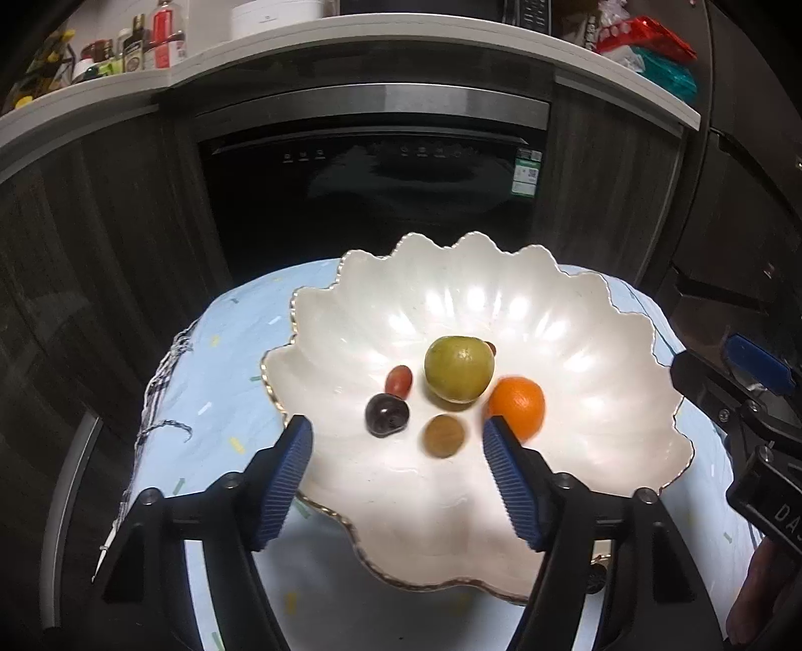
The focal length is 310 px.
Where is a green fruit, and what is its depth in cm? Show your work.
Pixel: (457, 364)
Endpoints: (424, 367), (493, 371)
Apparent span = √((493 - 424)² + (371 - 367)²) = 69 px
Actual span ≈ 4.4 cm
Depth = focal length × actual span / apparent span = 310 × 4.4 / 69 = 19.8 cm
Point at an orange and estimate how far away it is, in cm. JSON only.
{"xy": [516, 398], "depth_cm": 16.8}
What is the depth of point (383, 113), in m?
0.360
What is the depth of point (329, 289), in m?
0.217
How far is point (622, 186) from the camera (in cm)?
39.9
